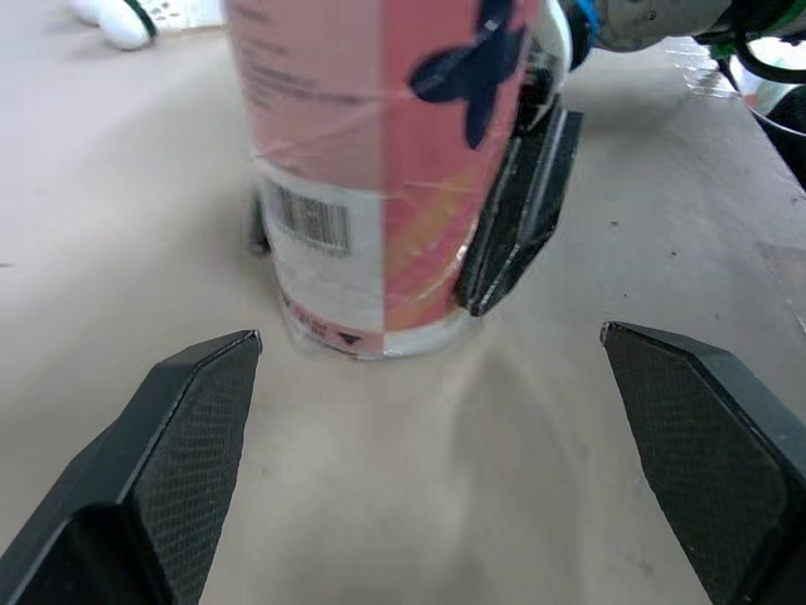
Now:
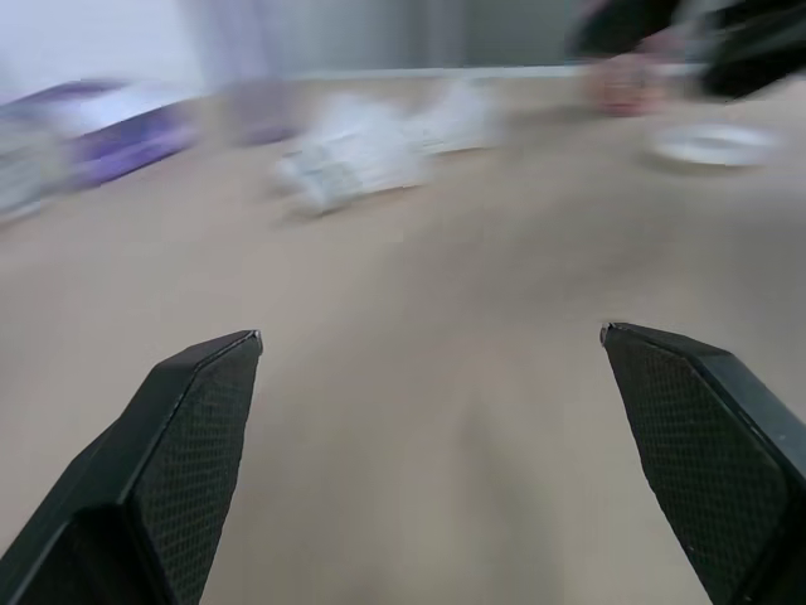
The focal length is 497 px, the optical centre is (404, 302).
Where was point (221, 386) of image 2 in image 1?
on the gripper
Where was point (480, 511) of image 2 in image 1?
[251, 303]
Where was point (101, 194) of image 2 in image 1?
out of view
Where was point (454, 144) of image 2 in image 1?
out of view
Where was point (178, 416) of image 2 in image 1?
on the gripper
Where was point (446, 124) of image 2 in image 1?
out of view
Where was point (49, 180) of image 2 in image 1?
out of view
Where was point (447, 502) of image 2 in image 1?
[221, 301]
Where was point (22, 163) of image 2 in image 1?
out of view
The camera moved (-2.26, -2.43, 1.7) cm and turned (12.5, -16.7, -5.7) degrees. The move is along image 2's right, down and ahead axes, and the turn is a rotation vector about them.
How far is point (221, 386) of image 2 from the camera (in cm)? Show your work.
Same point in image 1: it moves with the camera, so can't triangulate
Estimated depth ≈ 8.0 cm
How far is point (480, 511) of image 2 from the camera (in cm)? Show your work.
Same point in image 1: (251, 303)
Lens distortion: small
Corrected for the turn = (251, 303) rotated by (-12.5, 16.7, 5.7) degrees = (394, 403)
Parallax in y = 403 - 511 = -108 px
Pixels from centre = 403 - 302 = 101 px
Depth = (focal length · move down - pixels from centre · move ahead) / parallax = (497 · (-2.43) - 101 · 1.7) / (-108) = (-1207.71 - 171.7) / (-108) = -1379.41 / (-108) = 12.8 cm
